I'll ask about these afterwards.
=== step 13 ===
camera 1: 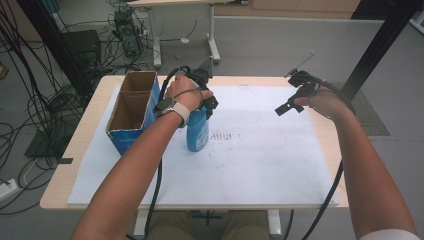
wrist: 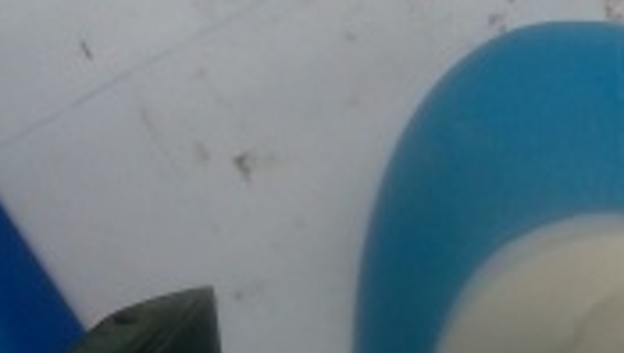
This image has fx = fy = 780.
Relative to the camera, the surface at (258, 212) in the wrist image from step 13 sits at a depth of 0.269 m.
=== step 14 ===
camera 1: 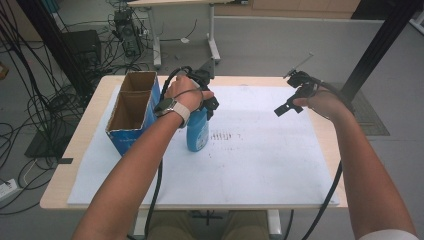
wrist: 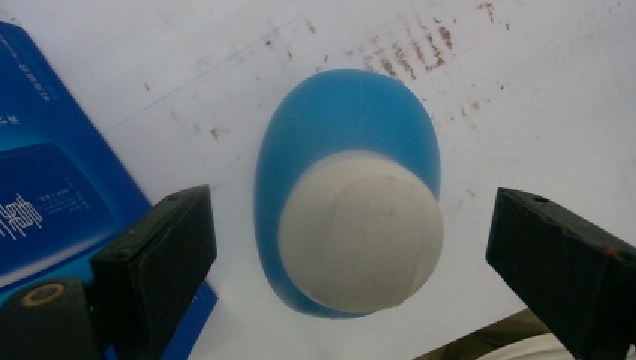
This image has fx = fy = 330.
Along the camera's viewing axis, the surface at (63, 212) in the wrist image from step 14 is 0.184 m out.
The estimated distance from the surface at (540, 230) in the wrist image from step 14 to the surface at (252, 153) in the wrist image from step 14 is 0.214 m.
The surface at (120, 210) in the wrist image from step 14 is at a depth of 0.226 m.
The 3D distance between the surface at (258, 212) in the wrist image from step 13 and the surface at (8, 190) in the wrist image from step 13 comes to 0.081 m.
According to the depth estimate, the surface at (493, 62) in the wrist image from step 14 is 0.275 m from the camera.
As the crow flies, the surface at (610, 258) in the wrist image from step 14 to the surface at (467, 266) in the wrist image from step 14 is 0.256 m.
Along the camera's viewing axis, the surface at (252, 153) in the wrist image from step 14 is 0.261 m out.
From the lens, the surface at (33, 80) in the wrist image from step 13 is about 0.276 m away.
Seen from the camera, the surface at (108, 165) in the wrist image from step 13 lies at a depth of 0.275 m.
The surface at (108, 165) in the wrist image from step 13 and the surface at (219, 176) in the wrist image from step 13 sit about 0.036 m from each other.
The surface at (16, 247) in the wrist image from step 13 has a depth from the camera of 0.271 m.
